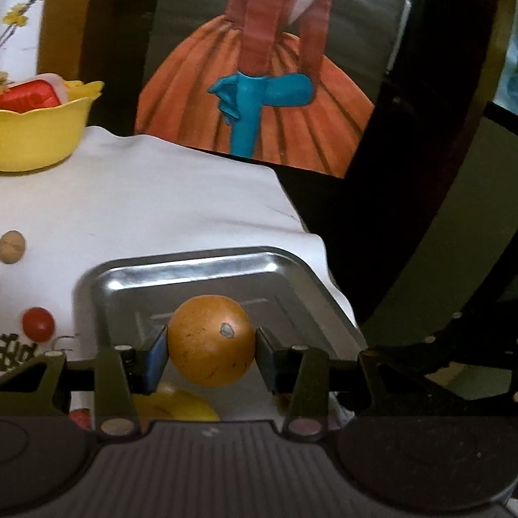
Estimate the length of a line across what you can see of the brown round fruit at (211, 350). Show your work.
True size: about 4.6 cm
Opposite edges: (211, 295), (211, 386)
Size in pixels = 386 - 295 = 91 px
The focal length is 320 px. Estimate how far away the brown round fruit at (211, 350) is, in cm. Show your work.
Distance = focal length * true size / size in pixels = 320 * 4.6 / 91 = 16.2 cm
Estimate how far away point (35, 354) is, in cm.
18.9
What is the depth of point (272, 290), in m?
0.285
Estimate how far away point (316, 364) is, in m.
0.093
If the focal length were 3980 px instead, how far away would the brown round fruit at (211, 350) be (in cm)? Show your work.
Distance = focal length * true size / size in pixels = 3980 * 4.6 / 91 = 201.2 cm
